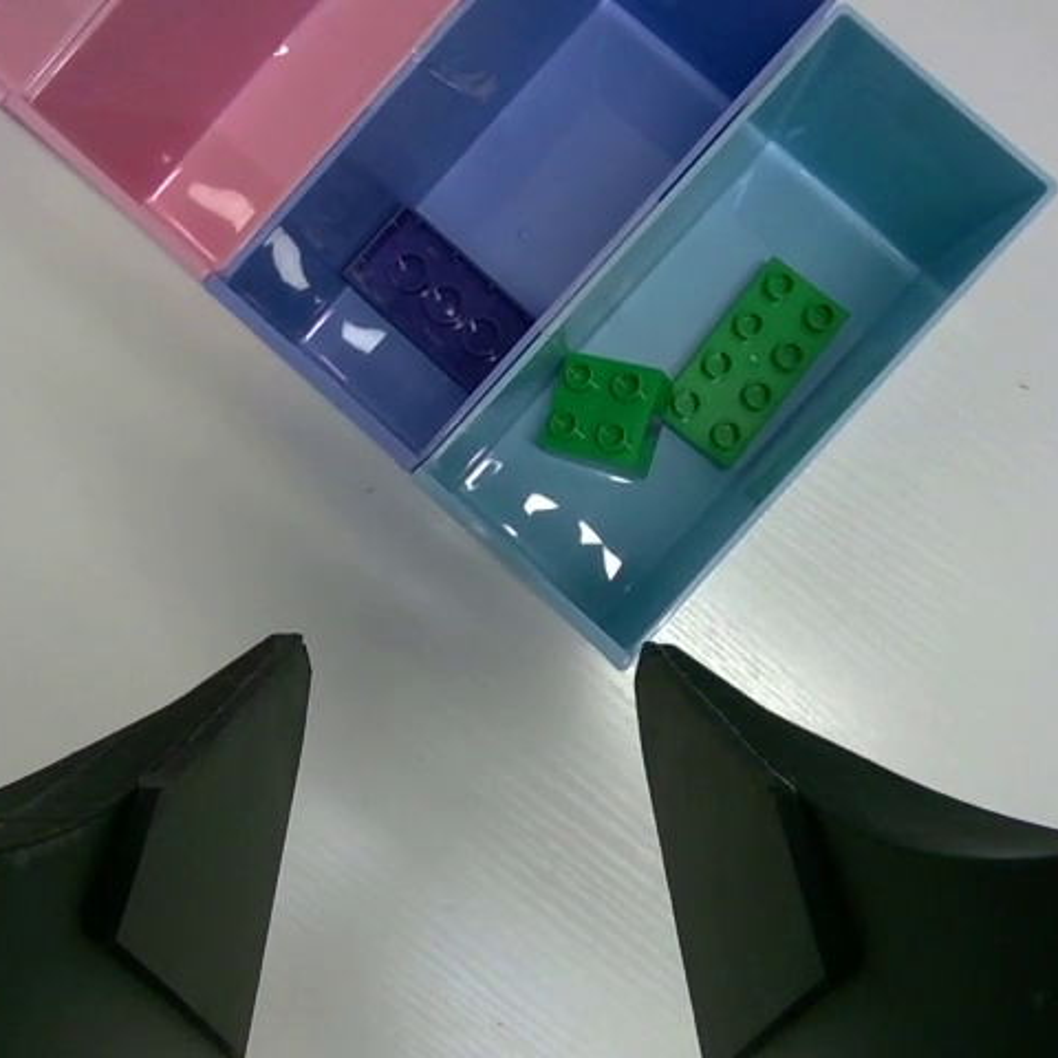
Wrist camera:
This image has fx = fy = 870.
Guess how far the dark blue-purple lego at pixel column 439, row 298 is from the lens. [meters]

It's roughly 0.285 m from the lens.

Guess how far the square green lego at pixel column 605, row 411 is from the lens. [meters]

It's roughly 0.267 m from the lens.

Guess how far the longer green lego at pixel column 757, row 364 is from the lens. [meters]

It's roughly 0.277 m from the lens.

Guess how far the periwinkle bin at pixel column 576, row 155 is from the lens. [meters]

It's roughly 0.291 m from the lens.

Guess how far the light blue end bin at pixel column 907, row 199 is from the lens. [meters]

It's roughly 0.260 m from the lens.

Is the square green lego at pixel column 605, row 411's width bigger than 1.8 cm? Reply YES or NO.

YES.

